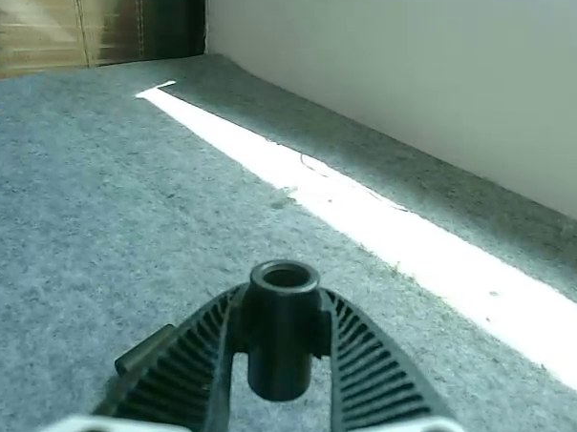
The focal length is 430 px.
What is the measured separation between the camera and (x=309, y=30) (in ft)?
1.907

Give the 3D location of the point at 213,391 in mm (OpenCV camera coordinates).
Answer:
(-15, 34, 85)

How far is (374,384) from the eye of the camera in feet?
0.285

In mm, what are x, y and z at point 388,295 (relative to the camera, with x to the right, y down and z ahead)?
(71, 57, 304)

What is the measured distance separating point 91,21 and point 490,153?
0.586 m

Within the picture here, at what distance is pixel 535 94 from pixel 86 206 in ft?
1.382

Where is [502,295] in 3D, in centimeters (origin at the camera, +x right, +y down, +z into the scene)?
(15.9, 5.9, 31.6)

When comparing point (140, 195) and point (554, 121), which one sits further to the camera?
point (554, 121)

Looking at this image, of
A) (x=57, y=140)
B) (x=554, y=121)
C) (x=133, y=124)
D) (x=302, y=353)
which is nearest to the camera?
(x=302, y=353)

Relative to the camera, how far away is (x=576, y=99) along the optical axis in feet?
1.272

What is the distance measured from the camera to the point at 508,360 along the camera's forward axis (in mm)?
267

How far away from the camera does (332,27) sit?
0.553m

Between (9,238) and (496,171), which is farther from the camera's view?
(496,171)

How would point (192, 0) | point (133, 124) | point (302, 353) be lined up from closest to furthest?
point (302, 353) < point (133, 124) < point (192, 0)

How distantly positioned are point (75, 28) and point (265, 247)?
518mm

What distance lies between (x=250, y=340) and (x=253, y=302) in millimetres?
12

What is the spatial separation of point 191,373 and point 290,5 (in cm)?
59.6

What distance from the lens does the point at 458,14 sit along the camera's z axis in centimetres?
43.8

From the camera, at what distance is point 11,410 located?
214 mm

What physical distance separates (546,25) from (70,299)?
450 mm

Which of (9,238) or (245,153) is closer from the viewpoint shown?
(9,238)

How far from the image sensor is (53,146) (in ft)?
1.411

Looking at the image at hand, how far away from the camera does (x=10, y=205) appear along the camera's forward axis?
0.348 meters
